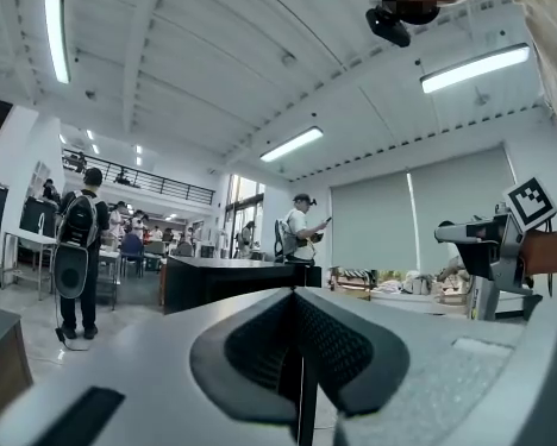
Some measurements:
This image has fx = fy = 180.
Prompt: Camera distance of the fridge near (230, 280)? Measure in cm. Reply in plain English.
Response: I'd estimate 45 cm.

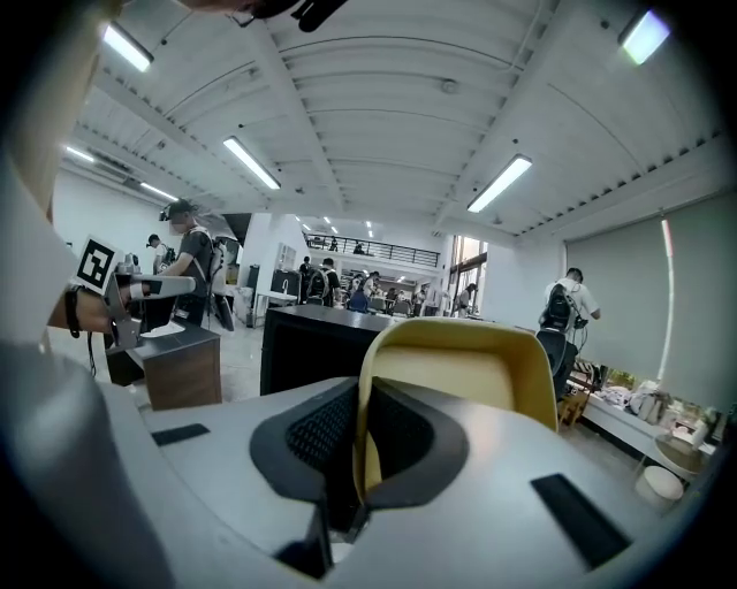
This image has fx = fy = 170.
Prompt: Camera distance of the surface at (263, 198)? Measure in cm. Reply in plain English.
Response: I'd estimate 343 cm.

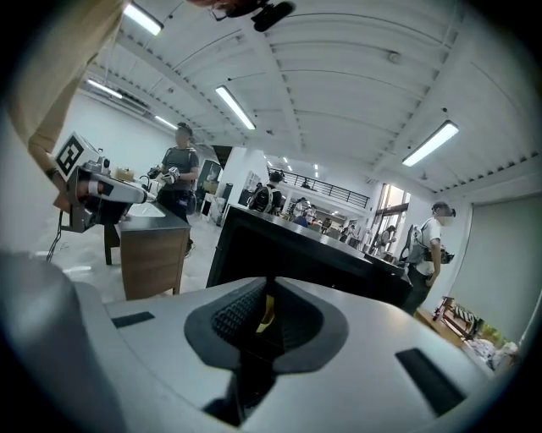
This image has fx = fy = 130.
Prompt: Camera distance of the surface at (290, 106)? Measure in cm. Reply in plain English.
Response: I'd estimate 181 cm.

